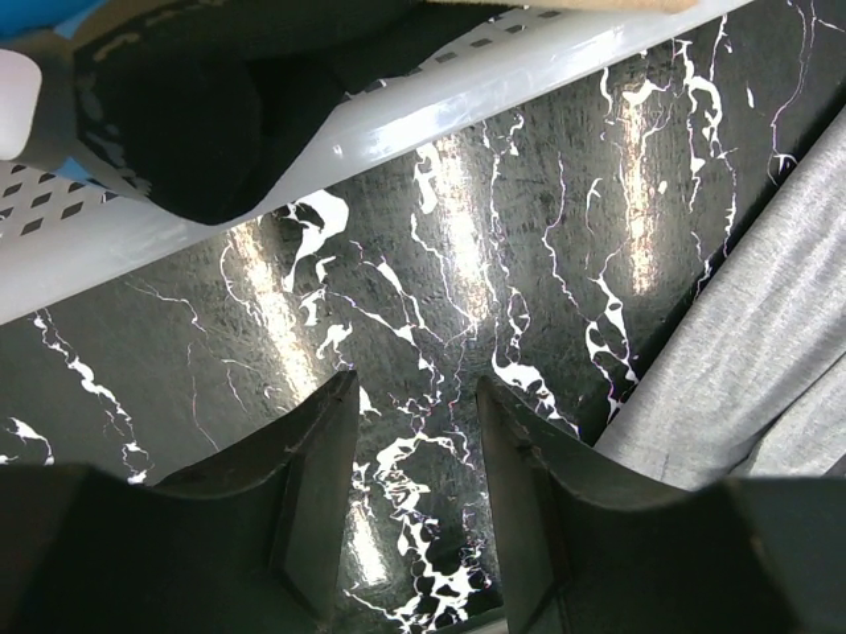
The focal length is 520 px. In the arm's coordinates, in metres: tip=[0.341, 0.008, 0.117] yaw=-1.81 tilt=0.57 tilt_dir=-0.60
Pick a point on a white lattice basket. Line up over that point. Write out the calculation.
White lattice basket: at (72, 237)
Spot straight below the gripper: (371, 289)
Error right in the picture ≈ -0.083 m
Error up in the picture ≈ 0.046 m
Picture right, in the arm's axes = (cos(yaw), sin(yaw)) = (cos(-1.81), sin(-1.81)) = (-0.237, -0.972)
Picture up, in the arm's axes = (-sin(yaw), cos(yaw)) = (0.972, -0.237)
Move = error right * picture right + error up * picture up = -0.083 * (-0.237, -0.972) + 0.046 * (0.972, -0.237) = (0.064, 0.070) m
Target = tip + move = (0.341, 0.008) + (0.064, 0.070) = (0.405, 0.078) m
Length of the move = sqrt(0.064^2 + 0.070^2) = 0.095 m
Lined up before moving (within 0.02 m)? 0.095 >= 0.02, so no
